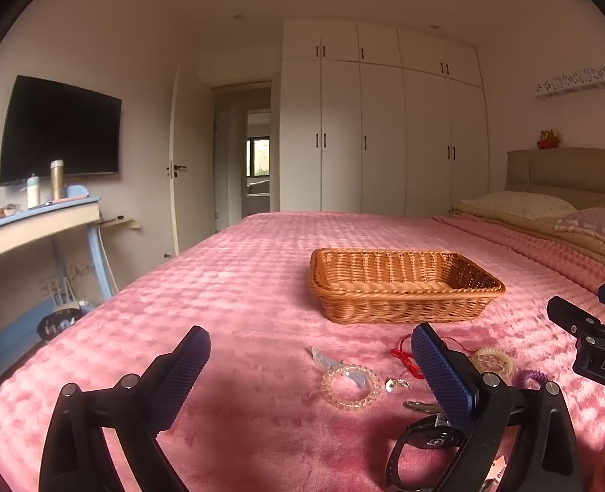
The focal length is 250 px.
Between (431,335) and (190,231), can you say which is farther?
(190,231)

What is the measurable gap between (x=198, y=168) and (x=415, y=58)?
253.0cm

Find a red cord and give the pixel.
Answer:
[405, 357]

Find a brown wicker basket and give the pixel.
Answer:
[401,286]

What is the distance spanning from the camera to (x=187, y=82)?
195.3 cm

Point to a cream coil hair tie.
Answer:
(491, 360)

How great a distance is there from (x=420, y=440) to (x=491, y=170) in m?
2.71

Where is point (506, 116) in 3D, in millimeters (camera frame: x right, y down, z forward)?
(1866, -1243, 1533)

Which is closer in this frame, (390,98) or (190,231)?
(390,98)

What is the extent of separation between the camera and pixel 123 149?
1.43m

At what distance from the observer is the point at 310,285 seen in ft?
1.00

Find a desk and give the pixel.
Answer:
(36,228)

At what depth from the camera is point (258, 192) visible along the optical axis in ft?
15.56

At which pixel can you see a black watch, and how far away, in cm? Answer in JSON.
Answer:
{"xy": [418, 449], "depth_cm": 12.7}

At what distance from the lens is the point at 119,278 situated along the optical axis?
1454mm

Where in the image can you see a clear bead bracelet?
(351, 385)

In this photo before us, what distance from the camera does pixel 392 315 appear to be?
309 millimetres

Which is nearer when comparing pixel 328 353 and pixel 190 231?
pixel 328 353

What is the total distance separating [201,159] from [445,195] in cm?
255.0

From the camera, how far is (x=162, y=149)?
1863mm

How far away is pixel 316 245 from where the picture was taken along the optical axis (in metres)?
0.72

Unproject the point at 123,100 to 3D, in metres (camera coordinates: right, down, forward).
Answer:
(-1.324, -1.089, 1.280)

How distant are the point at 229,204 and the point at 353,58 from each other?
285.8 centimetres
